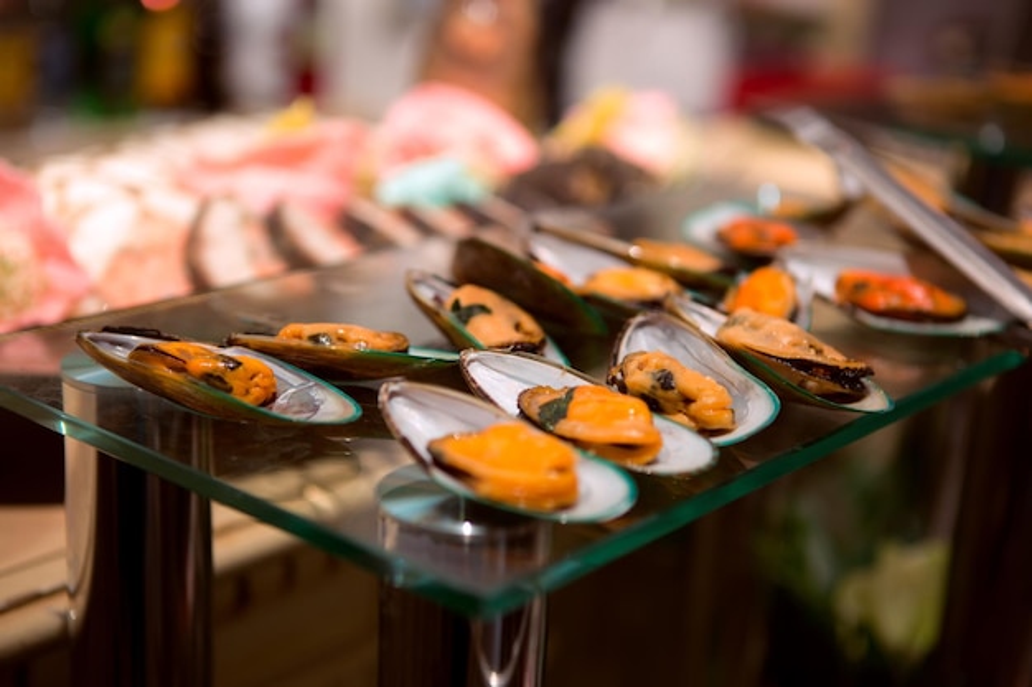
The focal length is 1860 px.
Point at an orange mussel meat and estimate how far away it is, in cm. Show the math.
Location: (899, 297)
Opposite edges: (834, 285), (966, 310)
Apparent size = √((966 - 834)² + (310 - 285)²) = 134 px
Actual size ≈ 5.4 cm
Distance = focal length × actual size / apparent size = 1860 × 5.4 / 134 = 75.0 cm
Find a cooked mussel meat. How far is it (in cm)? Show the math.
Location: (795, 355)
Opposite edges: (724, 322), (866, 389)
Apparent size = √((866 - 724)² + (389 - 322)²) = 157 px
Actual size ≈ 5.4 cm
Distance = focal length × actual size / apparent size = 1860 × 5.4 / 157 = 64.0 cm
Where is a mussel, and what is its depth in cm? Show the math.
Location: (218, 378)
Opposite edges: (76, 341), (360, 414)
Apparent size = √((360 - 76)² + (414 - 341)²) = 293 px
Actual size ≈ 9.5 cm
Distance = focal length × actual size / apparent size = 1860 × 9.5 / 293 = 60.3 cm
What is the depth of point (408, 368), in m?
0.623
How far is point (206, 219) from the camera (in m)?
0.924
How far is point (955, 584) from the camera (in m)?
0.938
